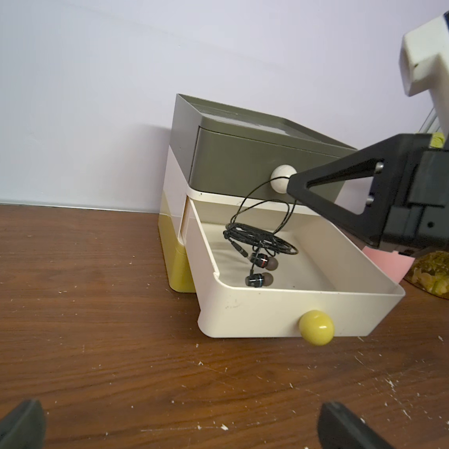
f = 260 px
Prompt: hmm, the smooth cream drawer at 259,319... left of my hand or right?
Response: Right

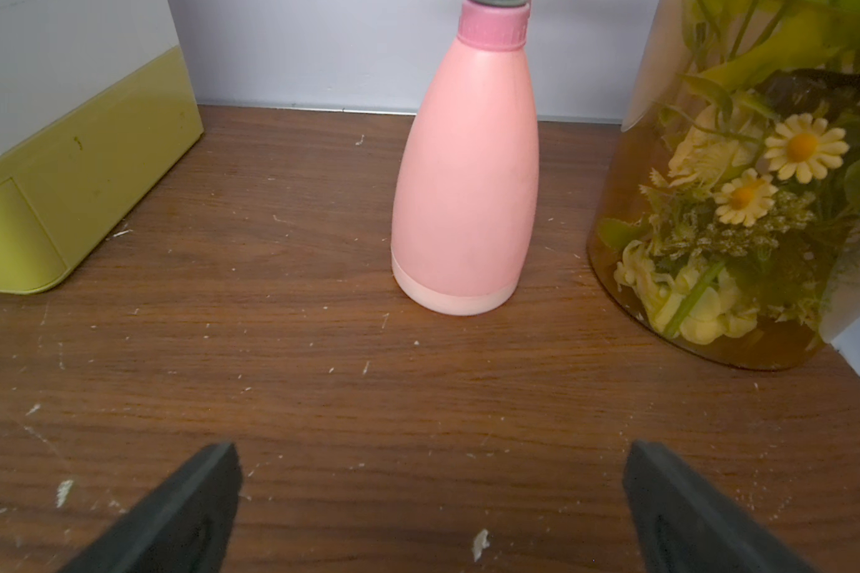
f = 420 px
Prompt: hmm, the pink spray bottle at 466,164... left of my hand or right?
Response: Right

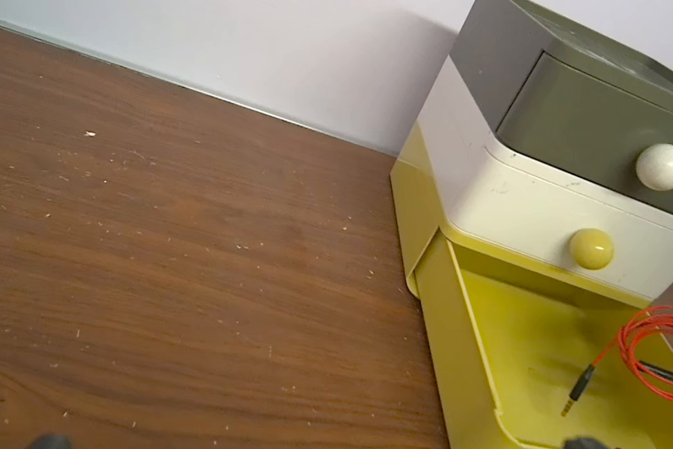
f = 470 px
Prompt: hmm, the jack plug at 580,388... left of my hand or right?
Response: Right

